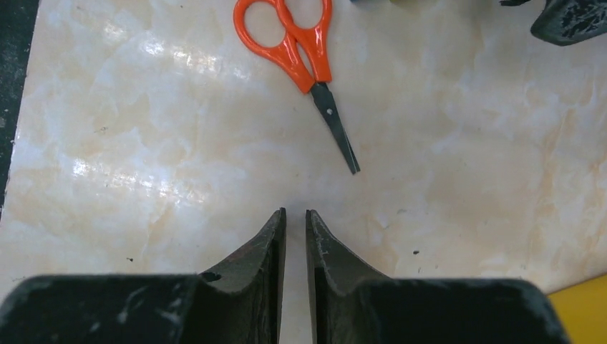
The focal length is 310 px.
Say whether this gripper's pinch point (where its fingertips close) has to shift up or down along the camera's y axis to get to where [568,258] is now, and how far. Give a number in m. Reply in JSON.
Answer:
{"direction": "down", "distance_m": 0.029}

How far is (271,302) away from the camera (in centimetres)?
8.1

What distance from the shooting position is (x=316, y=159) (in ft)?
0.486

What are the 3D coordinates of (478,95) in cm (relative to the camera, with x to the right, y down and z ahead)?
(8.6, -3.9, 15.2)

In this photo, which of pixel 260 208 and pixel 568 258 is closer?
pixel 260 208

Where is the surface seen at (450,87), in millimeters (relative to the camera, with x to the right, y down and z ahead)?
(71, -42, 149)

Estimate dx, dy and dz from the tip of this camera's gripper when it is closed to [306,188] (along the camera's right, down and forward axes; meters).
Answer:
(0.005, -0.013, 0.002)

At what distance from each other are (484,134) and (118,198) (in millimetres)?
180

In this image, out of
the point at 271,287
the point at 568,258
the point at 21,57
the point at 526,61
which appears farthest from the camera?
the point at 568,258

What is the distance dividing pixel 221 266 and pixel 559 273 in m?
0.204

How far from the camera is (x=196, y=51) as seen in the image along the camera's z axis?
13.1 cm

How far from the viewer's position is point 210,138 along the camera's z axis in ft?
0.458

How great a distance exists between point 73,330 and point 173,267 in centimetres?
13.1

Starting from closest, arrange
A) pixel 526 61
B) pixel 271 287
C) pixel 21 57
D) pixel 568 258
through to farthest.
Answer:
pixel 271 287, pixel 21 57, pixel 526 61, pixel 568 258

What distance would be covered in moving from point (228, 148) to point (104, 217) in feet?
0.215

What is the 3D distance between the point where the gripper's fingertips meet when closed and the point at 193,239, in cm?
5.0

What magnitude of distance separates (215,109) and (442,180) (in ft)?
0.385

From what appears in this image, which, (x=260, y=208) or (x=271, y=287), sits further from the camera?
(x=260, y=208)

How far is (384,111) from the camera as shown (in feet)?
0.483

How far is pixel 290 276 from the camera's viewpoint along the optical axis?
0.526ft

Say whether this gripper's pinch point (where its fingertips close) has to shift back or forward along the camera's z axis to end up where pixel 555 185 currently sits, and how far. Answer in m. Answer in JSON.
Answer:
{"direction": "forward", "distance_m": 0.020}

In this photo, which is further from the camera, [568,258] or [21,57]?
[568,258]

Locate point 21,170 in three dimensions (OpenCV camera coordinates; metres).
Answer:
(-0.122, -0.001, 0.132)

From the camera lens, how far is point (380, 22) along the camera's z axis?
0.138 metres

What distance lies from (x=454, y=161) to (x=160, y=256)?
0.154 m

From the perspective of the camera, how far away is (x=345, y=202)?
0.508ft

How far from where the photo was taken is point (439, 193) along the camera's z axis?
161mm
